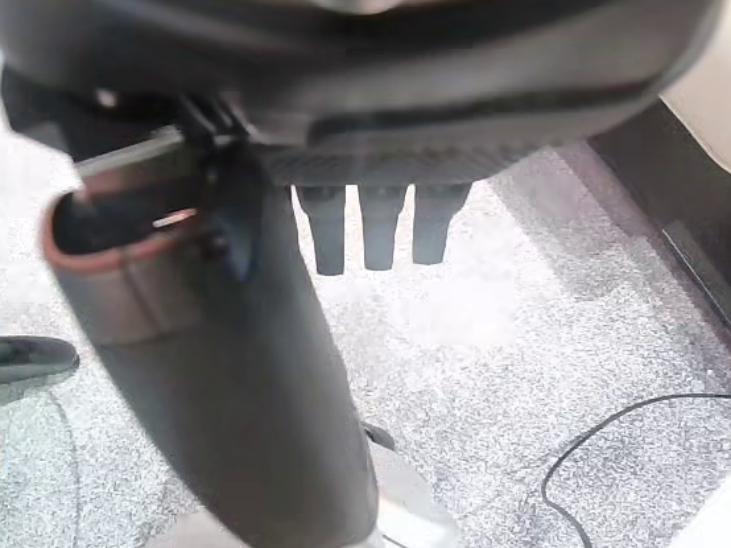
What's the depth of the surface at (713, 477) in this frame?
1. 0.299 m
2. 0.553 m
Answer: 2. 0.553 m
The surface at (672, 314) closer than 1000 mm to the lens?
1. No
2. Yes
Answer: 2. Yes
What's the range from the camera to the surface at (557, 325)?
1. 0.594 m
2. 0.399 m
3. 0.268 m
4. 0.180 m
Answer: 1. 0.594 m
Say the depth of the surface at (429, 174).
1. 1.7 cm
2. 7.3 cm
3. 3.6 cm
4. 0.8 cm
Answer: 2. 7.3 cm
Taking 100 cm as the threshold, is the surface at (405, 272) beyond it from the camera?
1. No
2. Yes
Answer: 1. No
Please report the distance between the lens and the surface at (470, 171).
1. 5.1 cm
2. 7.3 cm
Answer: 2. 7.3 cm
